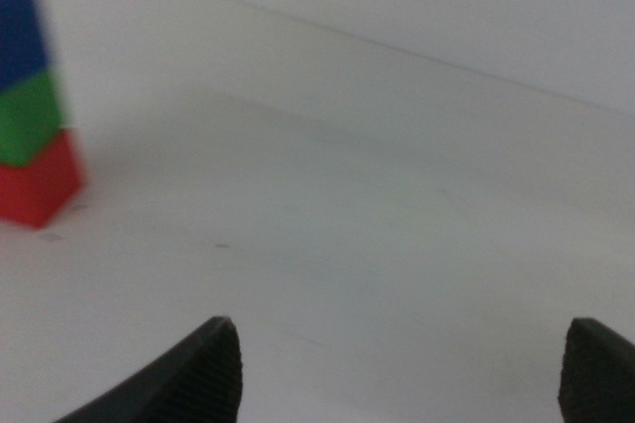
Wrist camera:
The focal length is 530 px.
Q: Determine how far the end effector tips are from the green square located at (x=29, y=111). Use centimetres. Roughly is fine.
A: The fingertips are 31 centimetres from the green square located at (x=29, y=111).
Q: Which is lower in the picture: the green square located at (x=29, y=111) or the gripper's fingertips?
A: In the picture, the gripper's fingertips appear lower than the green square located at (x=29, y=111).
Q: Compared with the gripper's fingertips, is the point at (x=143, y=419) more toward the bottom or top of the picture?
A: The point at (x=143, y=419) is nearer the bottom of the picture than the gripper's fingertips.
